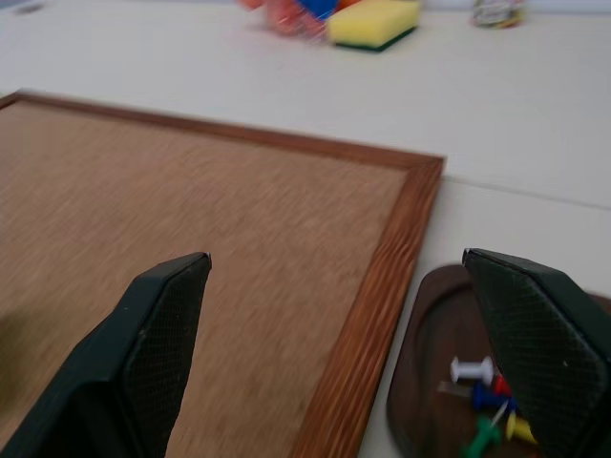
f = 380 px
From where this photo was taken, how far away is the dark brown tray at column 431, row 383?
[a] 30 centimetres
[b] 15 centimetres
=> b
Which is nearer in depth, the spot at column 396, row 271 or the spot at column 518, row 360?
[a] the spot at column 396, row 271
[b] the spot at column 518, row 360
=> b
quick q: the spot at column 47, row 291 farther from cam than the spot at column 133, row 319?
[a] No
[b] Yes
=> b
